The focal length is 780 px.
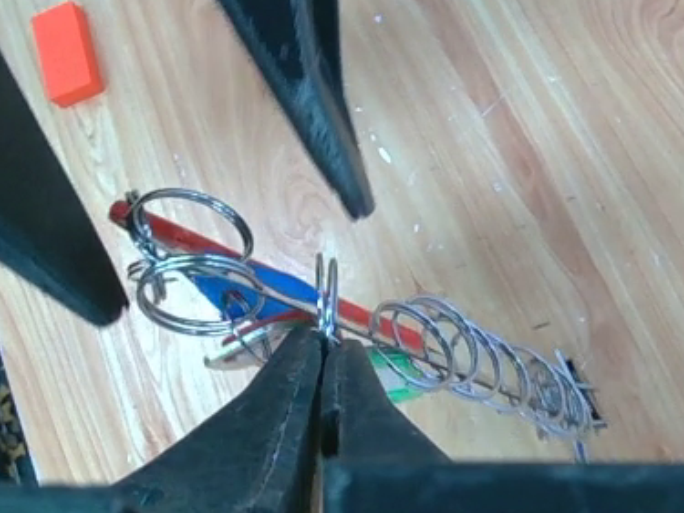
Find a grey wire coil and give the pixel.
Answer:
(476, 356)

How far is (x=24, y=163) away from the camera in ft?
0.55

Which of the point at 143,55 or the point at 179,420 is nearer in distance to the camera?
the point at 179,420

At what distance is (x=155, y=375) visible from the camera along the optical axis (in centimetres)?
36.6

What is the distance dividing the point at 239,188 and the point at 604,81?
6.93 inches

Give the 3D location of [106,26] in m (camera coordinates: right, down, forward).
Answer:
(-0.123, -0.121, 0.413)

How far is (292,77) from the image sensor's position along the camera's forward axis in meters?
0.14

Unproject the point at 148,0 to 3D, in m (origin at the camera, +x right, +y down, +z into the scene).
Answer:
(-0.101, -0.134, 0.412)

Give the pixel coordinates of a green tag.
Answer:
(394, 366)

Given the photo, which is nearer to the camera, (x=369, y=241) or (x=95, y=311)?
(x=95, y=311)

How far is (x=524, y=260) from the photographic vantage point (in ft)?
1.12

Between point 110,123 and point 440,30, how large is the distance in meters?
0.17

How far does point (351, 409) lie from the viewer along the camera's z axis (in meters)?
0.10

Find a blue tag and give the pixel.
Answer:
[267, 294]

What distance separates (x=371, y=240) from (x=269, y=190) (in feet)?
0.18

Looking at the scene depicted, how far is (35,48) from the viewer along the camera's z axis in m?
0.42

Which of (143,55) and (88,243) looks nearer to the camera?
(88,243)

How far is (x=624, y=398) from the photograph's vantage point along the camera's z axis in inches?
12.62

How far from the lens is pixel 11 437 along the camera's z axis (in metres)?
0.38

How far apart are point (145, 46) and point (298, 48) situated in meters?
0.30
